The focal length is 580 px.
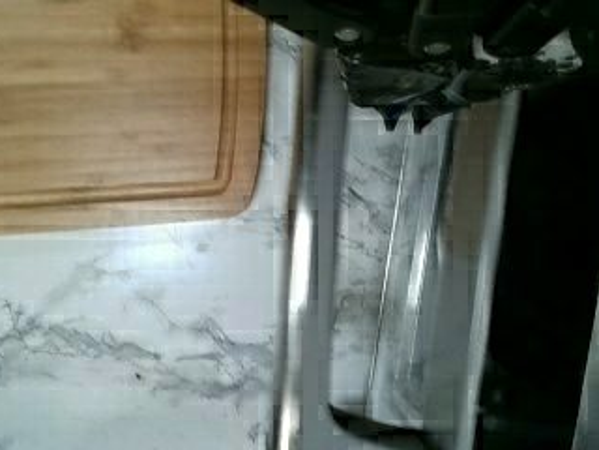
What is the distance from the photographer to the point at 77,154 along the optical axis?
0.332 metres

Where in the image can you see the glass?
(409,282)

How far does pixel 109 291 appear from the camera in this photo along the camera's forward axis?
14.13 inches

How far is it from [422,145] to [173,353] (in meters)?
0.204

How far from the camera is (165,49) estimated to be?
333 mm

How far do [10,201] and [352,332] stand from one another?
0.220 meters

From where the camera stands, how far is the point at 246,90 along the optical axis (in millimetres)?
340

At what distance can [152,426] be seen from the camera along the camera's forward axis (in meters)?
0.368

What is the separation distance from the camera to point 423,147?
1.178 feet

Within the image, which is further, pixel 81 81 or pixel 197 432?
pixel 197 432

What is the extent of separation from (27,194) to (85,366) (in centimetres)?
11.1

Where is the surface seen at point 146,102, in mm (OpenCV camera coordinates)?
(-88, -71, 334)

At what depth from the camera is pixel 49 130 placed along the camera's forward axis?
329 mm

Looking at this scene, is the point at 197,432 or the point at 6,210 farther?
the point at 197,432

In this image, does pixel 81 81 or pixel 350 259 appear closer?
pixel 81 81

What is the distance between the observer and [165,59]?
33.3cm

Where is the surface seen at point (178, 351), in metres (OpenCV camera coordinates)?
(-0.076, 0.080, 0.366)

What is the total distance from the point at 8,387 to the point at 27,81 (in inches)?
7.23
